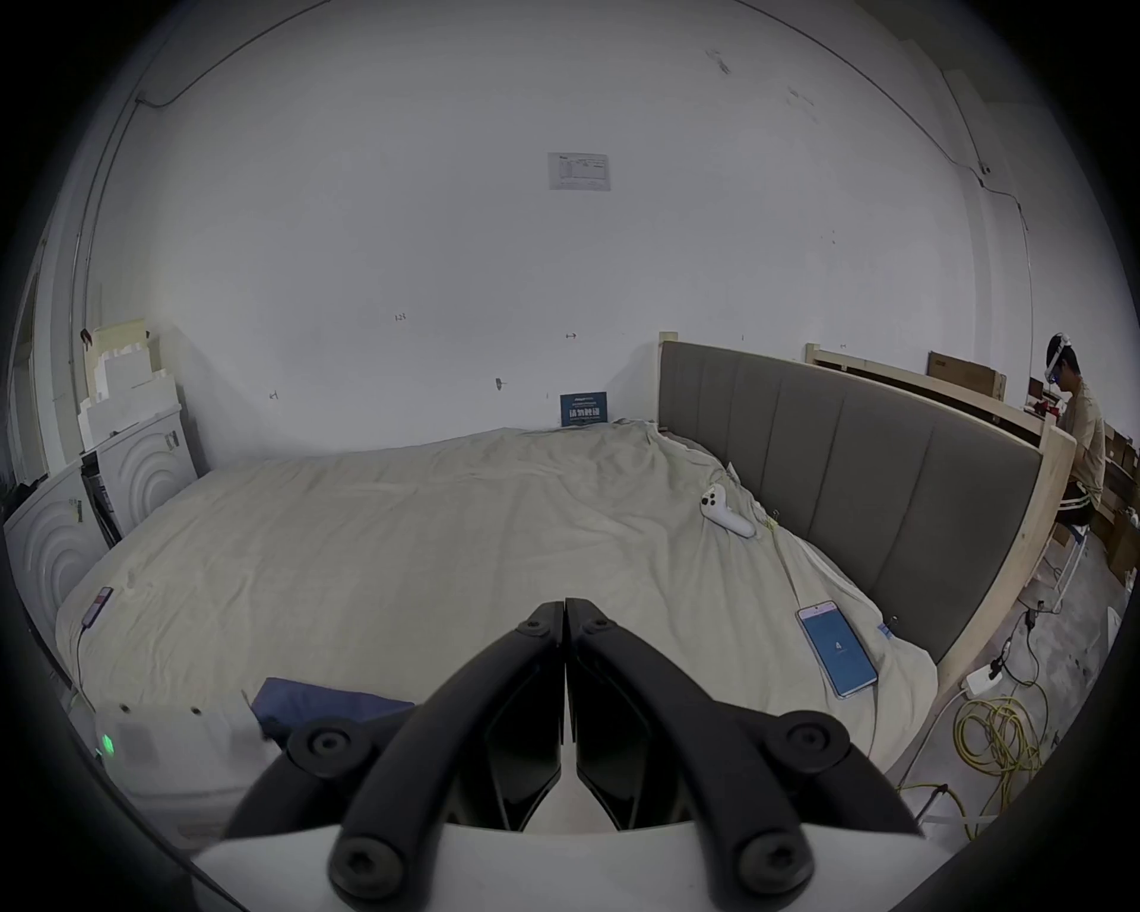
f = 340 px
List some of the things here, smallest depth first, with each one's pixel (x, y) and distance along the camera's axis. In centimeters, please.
1. white game controller: [714, 506], 59.4 cm
2. white paper notice: [578, 171], 93.2 cm
3. dark blue box: [578, 409], 126.3 cm

